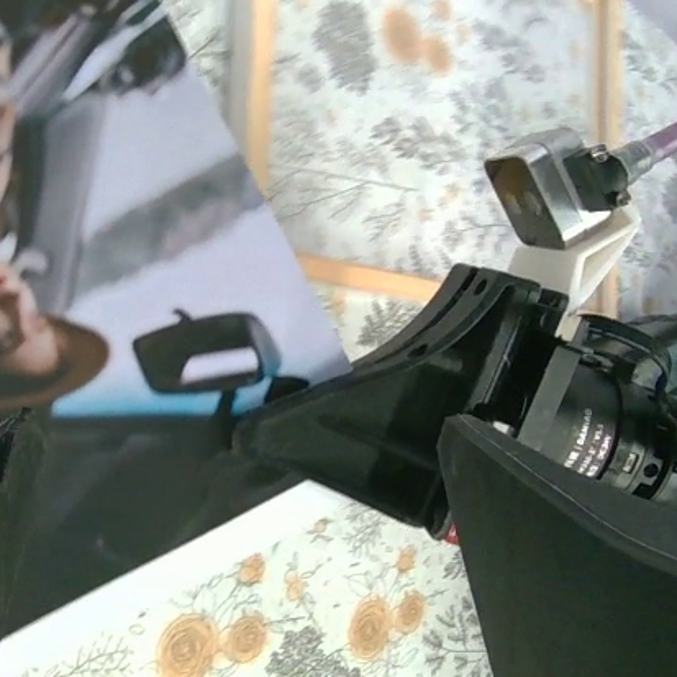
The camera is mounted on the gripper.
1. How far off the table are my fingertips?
The tips are 0.206 meters up.
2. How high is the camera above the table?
The camera is at 0.326 meters.
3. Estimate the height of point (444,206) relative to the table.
It's 0.000 meters up.
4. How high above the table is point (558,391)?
Its height is 0.197 meters.
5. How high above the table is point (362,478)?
It's 0.136 meters up.
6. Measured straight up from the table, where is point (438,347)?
Its height is 0.163 meters.
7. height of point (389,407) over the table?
Its height is 0.146 meters.
